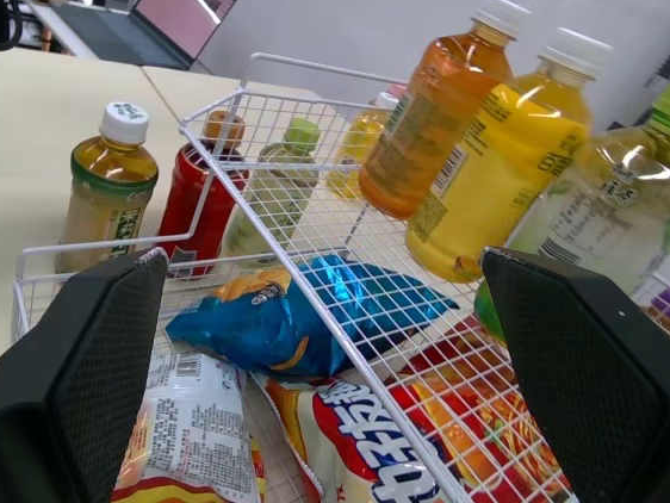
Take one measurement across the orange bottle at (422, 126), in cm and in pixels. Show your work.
Physical size ~ 14.9 cm
Opposite edges: (370, 201), (511, 2)
Size in pixels = sqrt((511 - 370)**2 + (201 - 2)**2) = 244 px
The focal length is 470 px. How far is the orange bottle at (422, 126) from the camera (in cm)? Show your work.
Depth = focal length * physical size / size in pixels = 470 * 14.9 / 244 = 28.7 cm
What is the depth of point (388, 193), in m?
0.32
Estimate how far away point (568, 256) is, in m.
0.23
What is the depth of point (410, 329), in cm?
33.7
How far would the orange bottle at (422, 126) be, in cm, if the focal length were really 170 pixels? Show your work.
Depth = focal length * physical size / size in pixels = 170 * 14.9 / 244 = 10.4 cm
